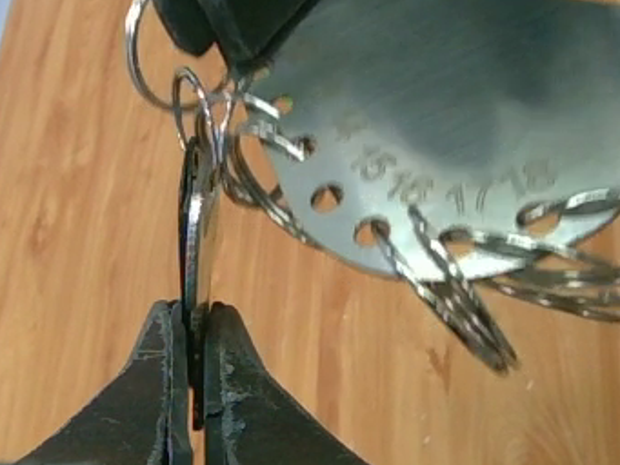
Is the distance from the camera to the surface at (339, 349) greater than the distance to the surface at (593, 384)?
yes
Is the distance from the camera to the surface at (180, 427) greater than the distance to the surface at (55, 271)?
no
Is the distance from the camera to the surface at (59, 340) greater than the distance to the surface at (259, 371)?
yes
Distance, the surface at (259, 371) to the surface at (59, 340)? I need it in cm. Roughly is fine. Reply in plain English.
As the crow flies, the surface at (259, 371) to the surface at (59, 340) is 49 cm.
So how far is the surface at (55, 271) from the surface at (339, 349)? I need it in cm. Roughly is fine. Reply in plain English.
A string stretched from the surface at (55, 271) to the surface at (339, 349) would measure 28 cm.
I need to know if the surface at (251, 453) is closer than 10 cm to the camera.
yes
In the actual world, the surface at (251, 453) is how far from the surface at (593, 384)? I need it in cm. Roughly is fine. Reply in plain English.
The direct distance between the surface at (251, 453) and the surface at (593, 384) works out to 30 cm.
